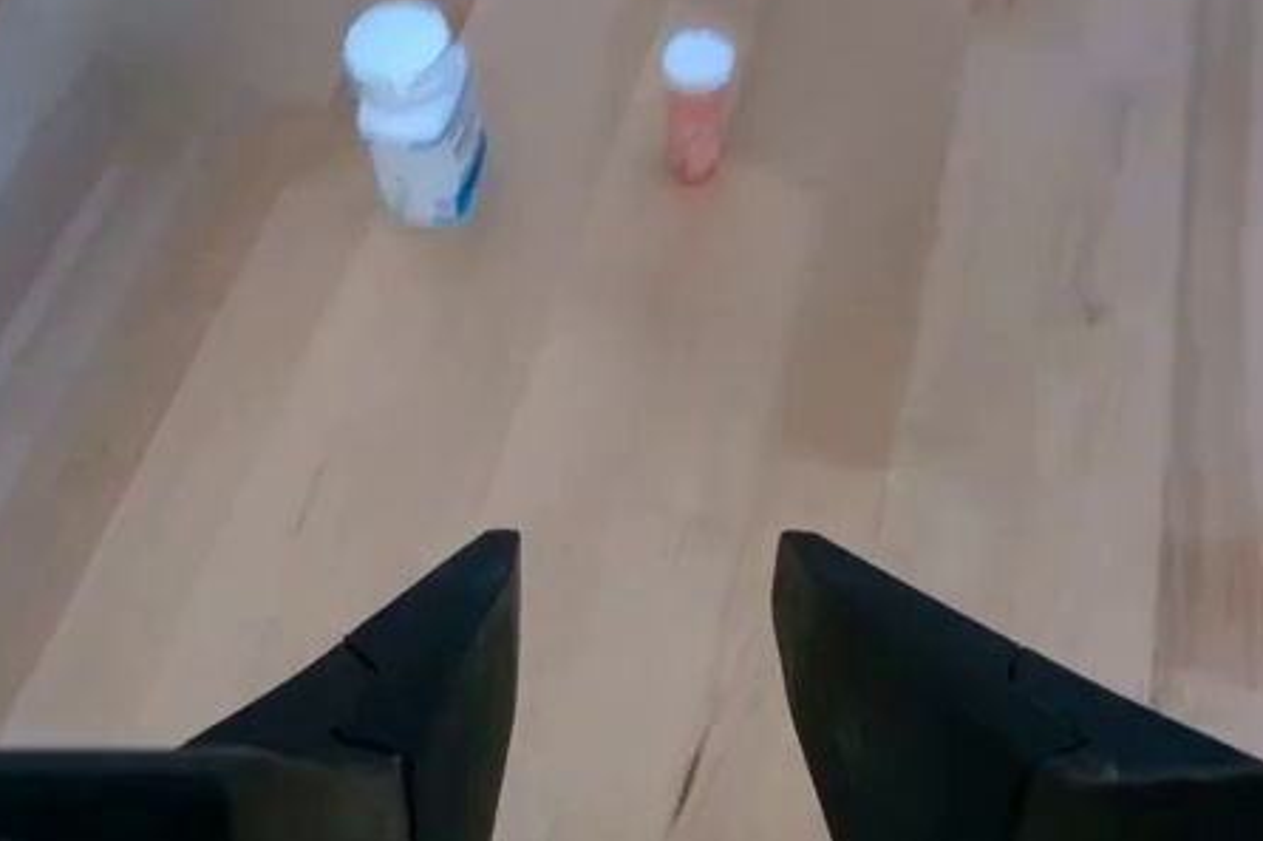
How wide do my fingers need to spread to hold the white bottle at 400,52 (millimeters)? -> I'd say 46 mm.
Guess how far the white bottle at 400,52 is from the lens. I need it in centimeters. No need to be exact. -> I'd estimate 33 cm.
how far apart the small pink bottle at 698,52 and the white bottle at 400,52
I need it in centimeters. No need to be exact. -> I'd say 11 cm.
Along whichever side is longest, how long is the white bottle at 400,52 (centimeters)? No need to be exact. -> I make the white bottle at 400,52 about 9 cm.
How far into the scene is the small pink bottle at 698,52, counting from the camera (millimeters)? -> About 352 mm.
